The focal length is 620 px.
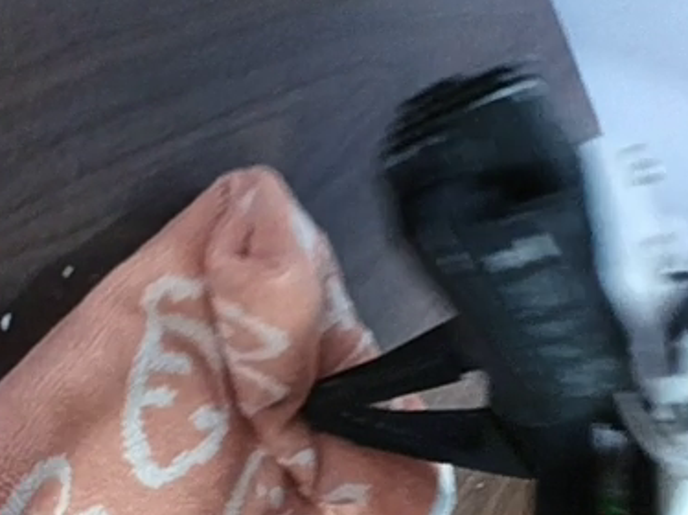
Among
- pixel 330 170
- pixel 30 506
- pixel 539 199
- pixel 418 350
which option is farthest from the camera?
pixel 330 170

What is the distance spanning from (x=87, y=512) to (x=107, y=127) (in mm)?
104

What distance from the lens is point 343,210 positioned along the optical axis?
0.756ft

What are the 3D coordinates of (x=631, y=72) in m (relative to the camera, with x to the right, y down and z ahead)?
(0.248, -0.162, 0.481)

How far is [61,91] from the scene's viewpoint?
6.07 inches

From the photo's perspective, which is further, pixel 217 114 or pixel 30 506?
pixel 217 114

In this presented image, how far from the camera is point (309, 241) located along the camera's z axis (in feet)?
0.579

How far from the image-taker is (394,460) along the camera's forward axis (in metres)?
0.183

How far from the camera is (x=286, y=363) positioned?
0.167 metres

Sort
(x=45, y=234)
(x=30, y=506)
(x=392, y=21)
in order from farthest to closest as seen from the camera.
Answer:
(x=392, y=21), (x=45, y=234), (x=30, y=506)

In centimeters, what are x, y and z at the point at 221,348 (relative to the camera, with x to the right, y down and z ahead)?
(-3.3, 2.4, 16.3)

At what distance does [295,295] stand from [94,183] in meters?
0.063

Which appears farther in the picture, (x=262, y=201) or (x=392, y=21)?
(x=392, y=21)

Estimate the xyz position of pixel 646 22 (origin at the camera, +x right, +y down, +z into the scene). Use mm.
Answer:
(253, -198, 454)

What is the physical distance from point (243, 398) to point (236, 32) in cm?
12.4

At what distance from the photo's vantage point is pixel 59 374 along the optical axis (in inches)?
5.15

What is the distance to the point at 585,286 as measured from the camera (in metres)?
0.077

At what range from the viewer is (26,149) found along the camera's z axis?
145 mm

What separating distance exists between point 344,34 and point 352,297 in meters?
0.109

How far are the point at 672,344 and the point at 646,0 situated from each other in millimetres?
475

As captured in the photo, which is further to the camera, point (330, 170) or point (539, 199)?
point (330, 170)

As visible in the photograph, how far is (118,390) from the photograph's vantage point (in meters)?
0.139

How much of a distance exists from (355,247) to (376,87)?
0.073 meters
